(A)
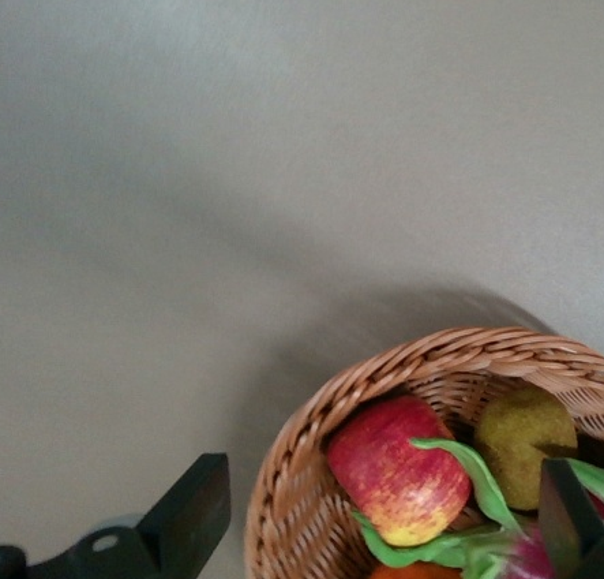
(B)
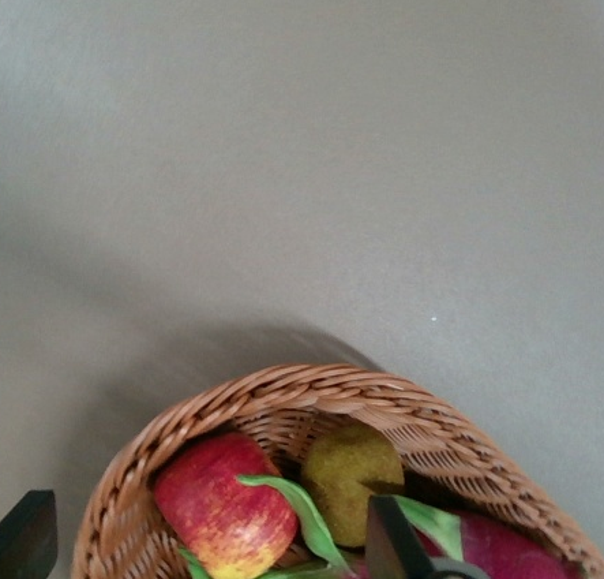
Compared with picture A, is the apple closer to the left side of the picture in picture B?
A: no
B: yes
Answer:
B
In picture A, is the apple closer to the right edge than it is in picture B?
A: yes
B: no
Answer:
A
